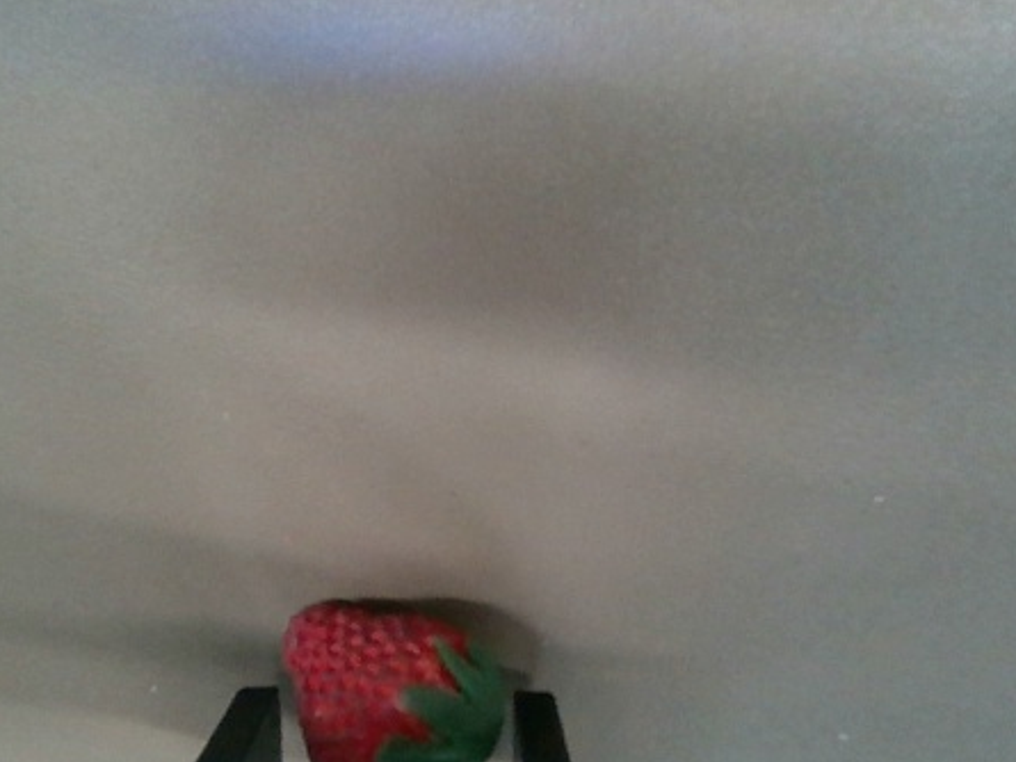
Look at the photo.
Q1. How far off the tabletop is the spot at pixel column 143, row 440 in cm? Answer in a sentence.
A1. Relative to the tabletop, the height of the spot at pixel column 143, row 440 is 0.0 cm.

